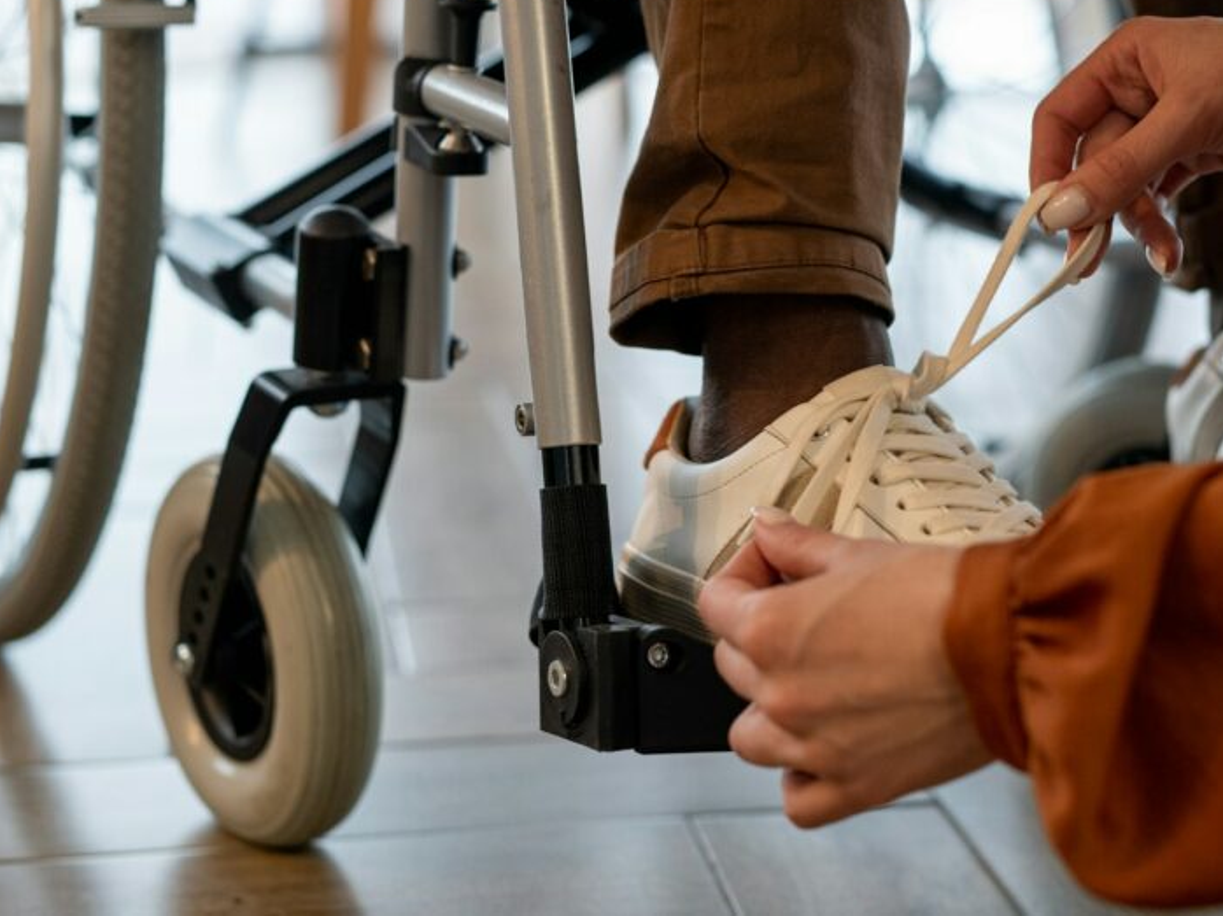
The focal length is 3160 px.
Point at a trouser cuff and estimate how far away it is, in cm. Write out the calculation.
Pixel: (733, 270)
Opposite edges: (612, 293), (883, 253)
Apparent span = √((883 − 612)² + (293 − 253)²) = 274 px
True span ≈ 13.4 cm
Distance from the camera = focal length × true span ÷ apparent span = 3160 × 13.4 ÷ 274 = 154.5 cm
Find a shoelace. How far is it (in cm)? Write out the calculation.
Pixel: (910, 426)
Opposite edges: (834, 524), (1099, 226)
Apparent span = √((1099 − 834)² + (524 − 226)²) = 399 px
True span ≈ 19.1 cm
Distance from the camera = focal length × true span ÷ apparent span = 3160 × 19.1 ÷ 399 = 151.3 cm
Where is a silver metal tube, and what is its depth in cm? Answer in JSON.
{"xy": [531, 104], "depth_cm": 157.6}
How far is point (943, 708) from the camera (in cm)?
122.9
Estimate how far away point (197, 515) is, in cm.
189.7
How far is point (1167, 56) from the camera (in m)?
1.509
